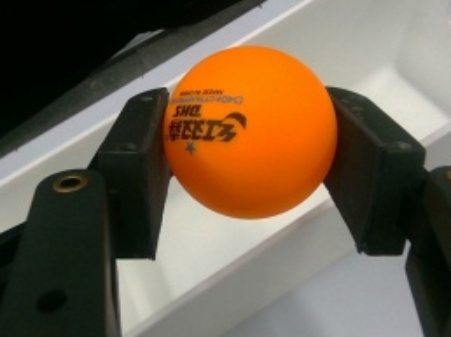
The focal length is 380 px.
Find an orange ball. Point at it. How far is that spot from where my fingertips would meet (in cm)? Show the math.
Where the fingertips would meet: pixel (247, 149), depth ~ 11.2 cm
Orange ball: pixel (250, 121), depth ~ 8.0 cm
Ahead = object depth - fingertip depth = 8.0 - 11.2 = -3.2 cm
Right of the fingertips ~ -0.2 cm
Down from the fingertips ~ -0.8 cm
Straight-line distance = sqrt(ahead**2 + right**2 + down**2) = sqrt((-3.2)**2 + (-0.2)**2 + (-0.8)**2) = 3.3 cm
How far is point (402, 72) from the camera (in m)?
0.262
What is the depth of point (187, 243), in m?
0.248
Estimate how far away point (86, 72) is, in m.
1.244
